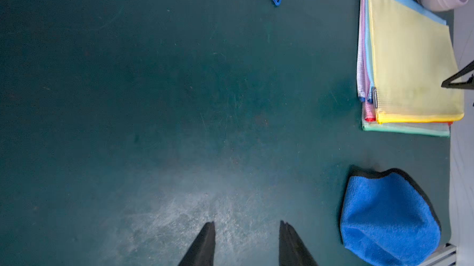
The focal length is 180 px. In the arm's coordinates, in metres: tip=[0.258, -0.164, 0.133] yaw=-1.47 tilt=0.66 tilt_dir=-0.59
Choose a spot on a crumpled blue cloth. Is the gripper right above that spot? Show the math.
Crumpled blue cloth: pixel (388, 221)
Spot straight below the gripper: (203, 184)
Offset right in the image ≈ 0.262 m
Offset up in the image ≈ -0.067 m
Image right, in the arm's axes = (cos(yaw), sin(yaw)) = (cos(-1.47), sin(-1.47)) = (0.101, -0.995)
Image up, in the arm's axes = (-sin(yaw), cos(yaw)) = (0.995, 0.101)
Move = offset right * image right + offset up * image up = 0.262 * (0.101, -0.995) + (-0.067) * (0.995, 0.101) = (-0.040, -0.267) m
Goal = tip + move = (0.258, -0.164) + (-0.040, -0.267) = (0.218, -0.431) m
Length of the move = sqrt((-0.040)^2 + (-0.267)^2) = 0.270 m
Lined up (within 0.02 m)? 0.270 >= 0.02, so no
